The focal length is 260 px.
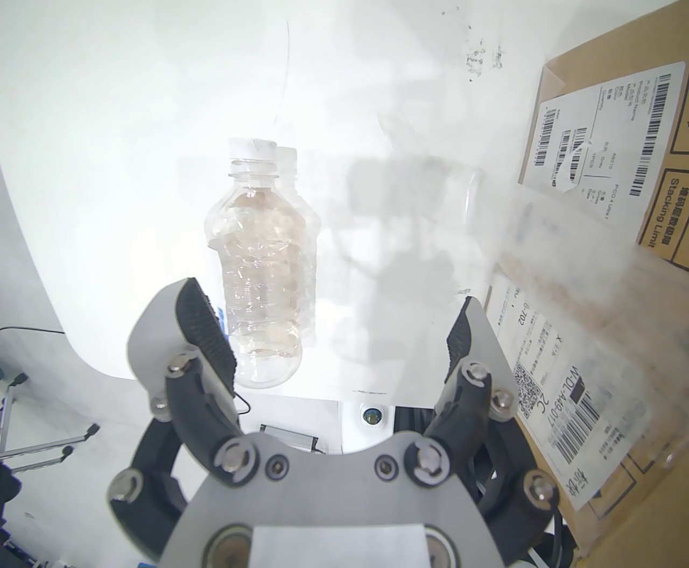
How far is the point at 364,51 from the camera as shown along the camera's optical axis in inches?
6.25

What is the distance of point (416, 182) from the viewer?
0.19m

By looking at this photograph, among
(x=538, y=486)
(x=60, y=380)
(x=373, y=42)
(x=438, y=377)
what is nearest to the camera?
(x=538, y=486)

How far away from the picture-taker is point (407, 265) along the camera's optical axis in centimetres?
21.9

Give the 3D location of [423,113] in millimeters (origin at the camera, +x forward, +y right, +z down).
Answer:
(171, 60, -119)

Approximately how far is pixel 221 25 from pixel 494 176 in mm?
215

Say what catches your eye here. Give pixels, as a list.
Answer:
- clear plastic bottle [257,268]

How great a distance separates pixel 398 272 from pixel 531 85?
15.8 centimetres

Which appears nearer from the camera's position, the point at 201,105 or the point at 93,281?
the point at 201,105

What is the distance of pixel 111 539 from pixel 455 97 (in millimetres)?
2775

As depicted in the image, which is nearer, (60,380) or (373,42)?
(373,42)

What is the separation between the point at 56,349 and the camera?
1.12 meters

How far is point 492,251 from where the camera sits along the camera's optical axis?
209 mm

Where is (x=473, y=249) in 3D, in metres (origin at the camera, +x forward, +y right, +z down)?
(0.209, 0.114, -0.031)

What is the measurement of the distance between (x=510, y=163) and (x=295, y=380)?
0.913 feet

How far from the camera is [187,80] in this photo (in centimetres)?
17.1

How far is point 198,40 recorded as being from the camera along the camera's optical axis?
0.526ft

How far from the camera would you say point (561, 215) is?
0.456 ft
